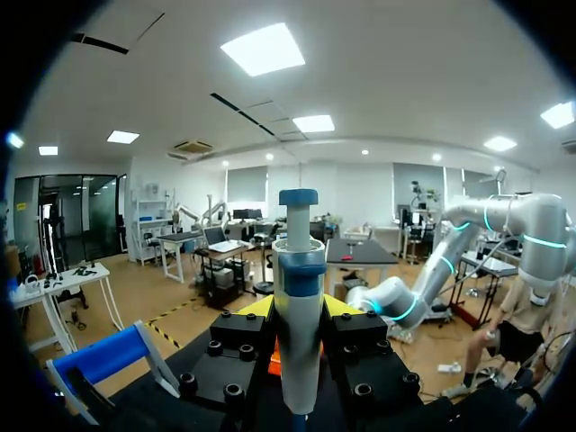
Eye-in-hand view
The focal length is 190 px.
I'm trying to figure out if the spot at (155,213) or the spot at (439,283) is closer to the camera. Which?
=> The spot at (439,283).
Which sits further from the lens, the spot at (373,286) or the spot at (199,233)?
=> The spot at (199,233).
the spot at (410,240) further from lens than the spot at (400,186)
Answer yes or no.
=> No.
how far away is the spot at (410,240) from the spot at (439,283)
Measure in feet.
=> 13.0 ft.
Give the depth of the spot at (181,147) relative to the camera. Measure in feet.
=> 11.0 ft.
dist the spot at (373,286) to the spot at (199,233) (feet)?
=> 10.5 ft.
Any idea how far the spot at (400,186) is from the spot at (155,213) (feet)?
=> 21.2 ft.
